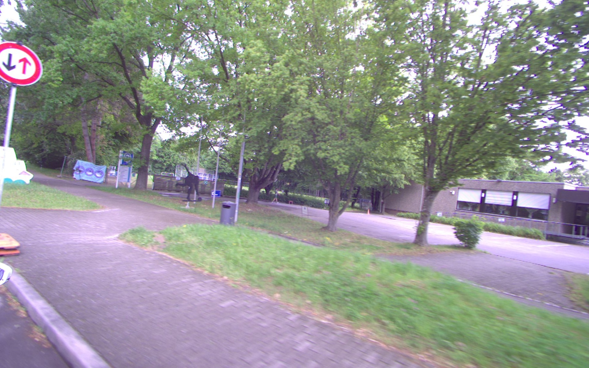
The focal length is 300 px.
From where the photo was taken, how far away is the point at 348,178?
14.9 meters

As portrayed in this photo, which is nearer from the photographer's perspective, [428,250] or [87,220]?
[87,220]

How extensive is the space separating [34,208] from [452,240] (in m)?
19.5

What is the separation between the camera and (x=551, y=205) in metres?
23.9

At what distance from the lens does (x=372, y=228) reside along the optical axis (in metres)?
19.6

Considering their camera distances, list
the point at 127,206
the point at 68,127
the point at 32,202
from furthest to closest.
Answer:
the point at 68,127 → the point at 127,206 → the point at 32,202

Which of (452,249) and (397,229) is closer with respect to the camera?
(452,249)

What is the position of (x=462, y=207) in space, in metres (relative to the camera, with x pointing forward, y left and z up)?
(31.10, -17.15, -1.52)

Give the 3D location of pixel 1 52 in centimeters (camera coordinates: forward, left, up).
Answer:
(421, 410, 187)

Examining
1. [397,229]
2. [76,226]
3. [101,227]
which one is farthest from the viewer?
[397,229]

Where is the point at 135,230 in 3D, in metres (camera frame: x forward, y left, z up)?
(8.33, 4.42, -1.01)

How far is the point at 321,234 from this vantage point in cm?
1361

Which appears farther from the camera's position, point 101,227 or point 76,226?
point 101,227

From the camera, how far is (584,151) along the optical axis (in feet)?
29.9

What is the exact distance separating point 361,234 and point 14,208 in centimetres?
1419

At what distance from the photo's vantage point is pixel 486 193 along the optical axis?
2810cm

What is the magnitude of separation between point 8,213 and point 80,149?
3075 cm

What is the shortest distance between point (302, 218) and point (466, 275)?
10544mm

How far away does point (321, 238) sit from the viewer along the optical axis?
12609 millimetres

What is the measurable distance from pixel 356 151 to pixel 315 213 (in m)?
12.4

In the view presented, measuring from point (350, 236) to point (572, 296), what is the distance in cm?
763

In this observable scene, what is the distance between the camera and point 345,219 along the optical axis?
2355 cm

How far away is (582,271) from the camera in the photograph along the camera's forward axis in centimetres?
1236
